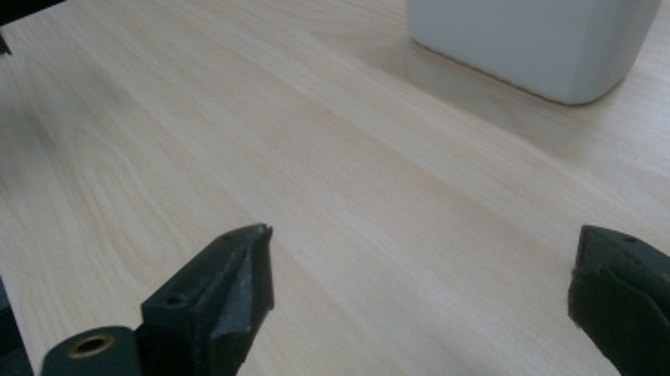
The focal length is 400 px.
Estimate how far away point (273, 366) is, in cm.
15.6
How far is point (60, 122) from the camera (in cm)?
27.2
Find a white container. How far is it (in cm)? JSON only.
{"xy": [556, 46], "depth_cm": 20.1}
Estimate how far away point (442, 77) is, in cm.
25.4
